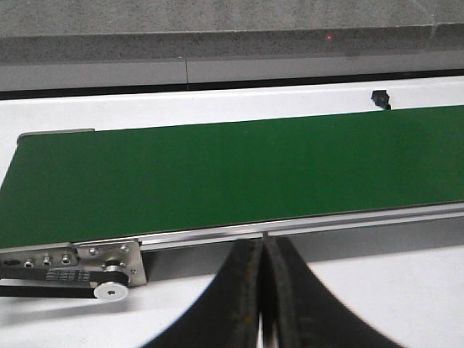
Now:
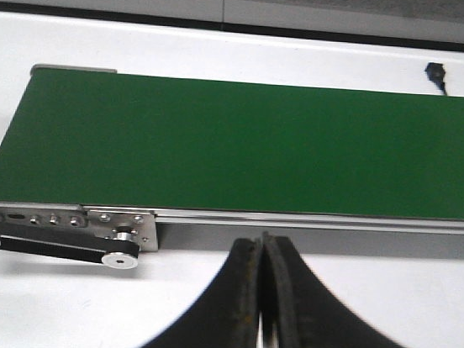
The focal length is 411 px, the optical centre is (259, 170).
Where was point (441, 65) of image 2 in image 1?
[385, 91]
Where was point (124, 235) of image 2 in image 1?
[113, 268]
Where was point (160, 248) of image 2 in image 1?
[148, 281]
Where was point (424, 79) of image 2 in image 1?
[371, 105]
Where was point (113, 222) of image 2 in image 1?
[102, 257]
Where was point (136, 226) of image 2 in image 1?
[123, 258]
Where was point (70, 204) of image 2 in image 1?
[60, 243]
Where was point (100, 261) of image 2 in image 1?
[92, 295]
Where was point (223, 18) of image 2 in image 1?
[187, 80]
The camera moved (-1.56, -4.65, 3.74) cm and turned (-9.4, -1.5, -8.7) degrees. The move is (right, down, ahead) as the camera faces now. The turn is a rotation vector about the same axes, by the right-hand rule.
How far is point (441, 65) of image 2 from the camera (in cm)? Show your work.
Match in image 1: (385, 91)
Lens distortion: small
Without the rotation = (385, 91) rotated by (9.4, 1.5, 8.7) degrees = (419, 40)
Disparity in y = 40 − 65 = -25 px
Pixels from centre = 40 − 170 = -130 px
Depth = (focal length × move down − pixels from centre × move ahead) / disparity = (411 × (-4.65) − (-130) × 3.74) / (-25) = (-1911.15 − (-486.2)) / (-25) = -1424.95 / (-25) = 57.0 cm
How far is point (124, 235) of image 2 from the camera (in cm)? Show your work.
Match in image 1: (113, 268)
Lens distortion: small
Without the rotation = (113, 268) rotated by (9.4, 1.5, 8.7) degrees = (120, 177)
Disparity in y = 177 − 235 = -58 px
Pixels from centre = 177 − 170 = 7 px
Depth = (focal length × move down − pixels from centre × move ahead) / disparity = (411 × (-4.65) − 7 × 3.74) / (-58) = (-1911.15 − 26.18) / (-58) = -1937.33 / (-58) = 33.4 cm
